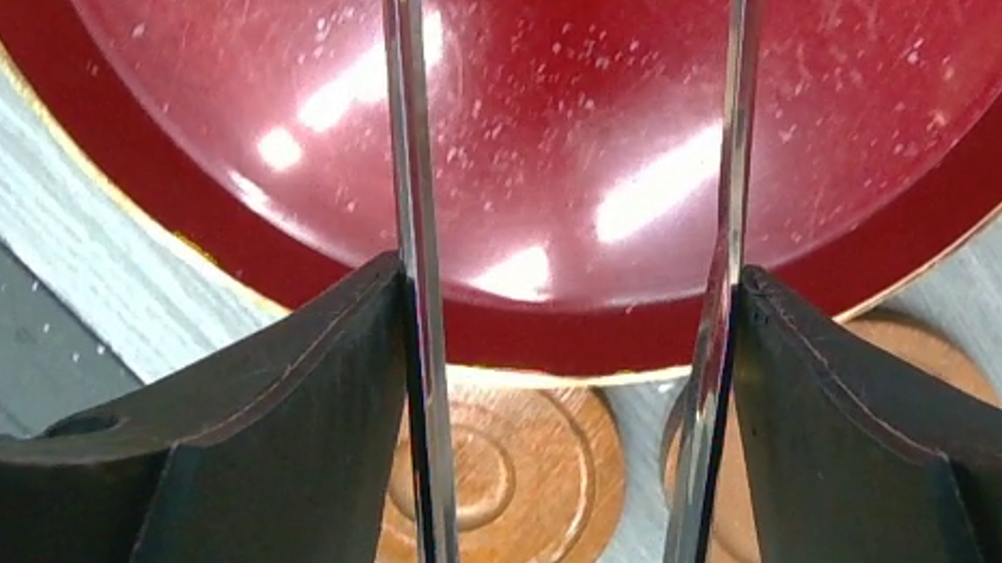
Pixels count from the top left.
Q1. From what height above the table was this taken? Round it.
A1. The camera is at 23 centimetres.

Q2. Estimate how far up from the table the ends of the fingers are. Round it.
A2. I'd estimate 9 centimetres.

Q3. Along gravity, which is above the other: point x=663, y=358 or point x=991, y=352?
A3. Point x=663, y=358 is higher.

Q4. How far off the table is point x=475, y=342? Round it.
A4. Its height is 2 centimetres.

